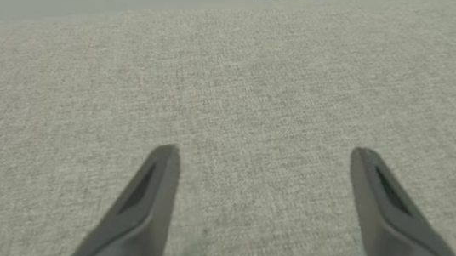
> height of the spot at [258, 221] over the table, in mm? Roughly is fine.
It's 0 mm up.
